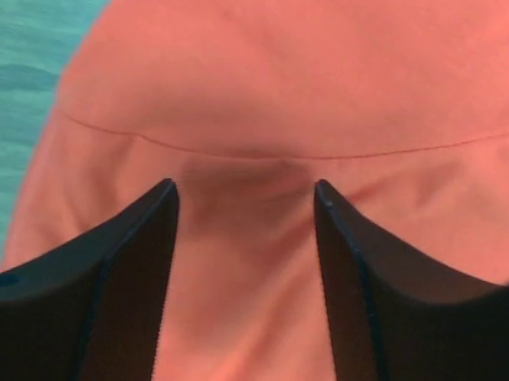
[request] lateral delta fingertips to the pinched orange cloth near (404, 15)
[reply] Right by 5.1 cm
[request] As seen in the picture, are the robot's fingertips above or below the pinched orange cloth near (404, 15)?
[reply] Below
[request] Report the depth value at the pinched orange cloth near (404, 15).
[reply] Around 15.4 cm
